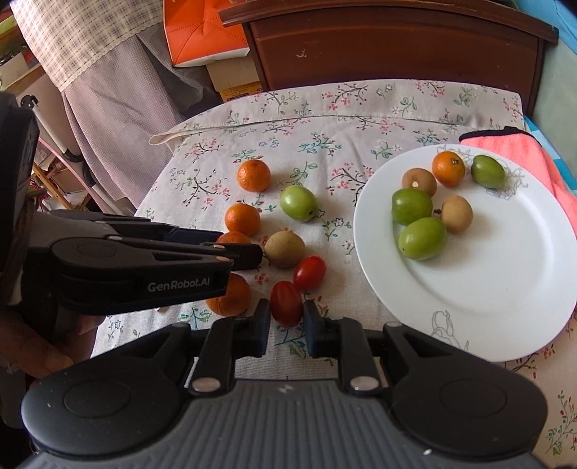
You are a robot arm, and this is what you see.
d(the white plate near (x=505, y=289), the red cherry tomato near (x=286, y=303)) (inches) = 6
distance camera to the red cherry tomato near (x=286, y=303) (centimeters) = 14
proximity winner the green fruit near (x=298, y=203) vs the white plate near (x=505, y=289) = white plate
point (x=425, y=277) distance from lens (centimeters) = 16
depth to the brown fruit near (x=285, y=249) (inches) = 7
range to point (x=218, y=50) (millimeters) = 383
